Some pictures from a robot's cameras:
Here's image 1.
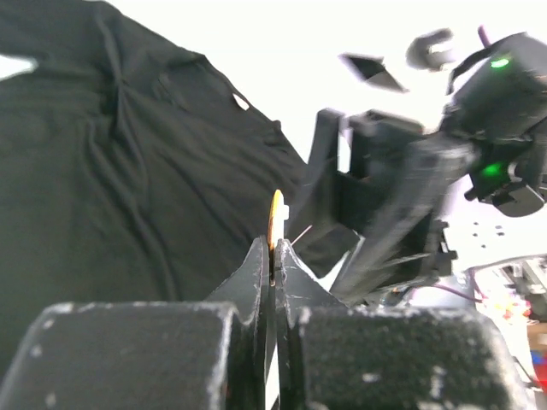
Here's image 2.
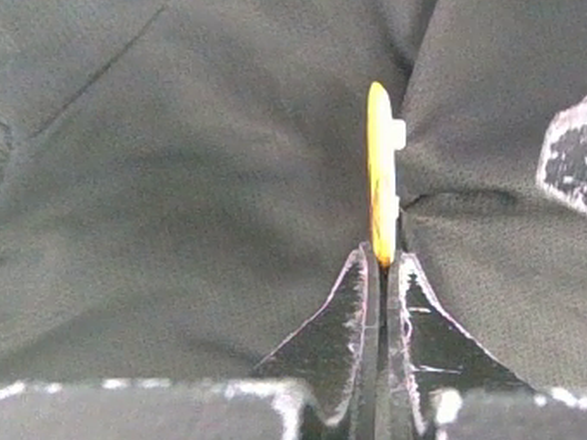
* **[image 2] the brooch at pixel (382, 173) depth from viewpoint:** 5.2 inches
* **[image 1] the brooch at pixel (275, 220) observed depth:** 5.6 inches
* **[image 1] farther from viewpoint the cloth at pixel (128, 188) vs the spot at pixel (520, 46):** the cloth at pixel (128, 188)
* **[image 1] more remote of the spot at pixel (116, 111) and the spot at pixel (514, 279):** the spot at pixel (514, 279)
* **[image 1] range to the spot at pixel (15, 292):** 11.0 inches
